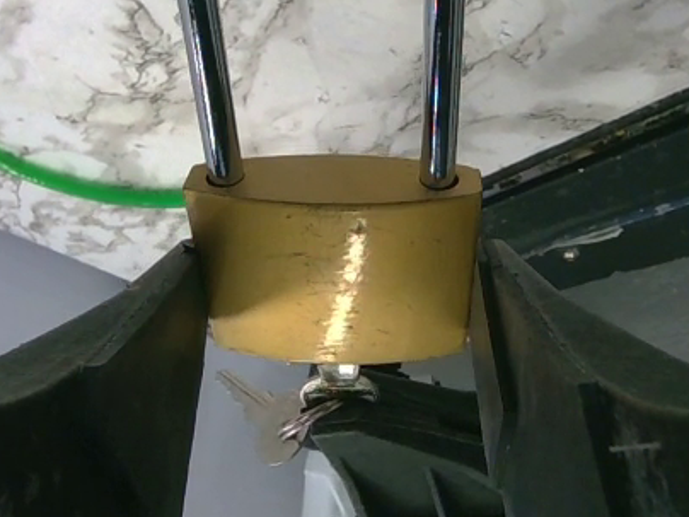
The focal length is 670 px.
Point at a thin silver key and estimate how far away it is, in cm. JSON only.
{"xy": [268, 412], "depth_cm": 17.0}
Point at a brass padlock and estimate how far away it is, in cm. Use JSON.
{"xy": [341, 256], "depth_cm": 12.7}
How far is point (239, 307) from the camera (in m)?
0.137
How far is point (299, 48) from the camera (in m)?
0.349
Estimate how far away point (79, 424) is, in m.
0.077
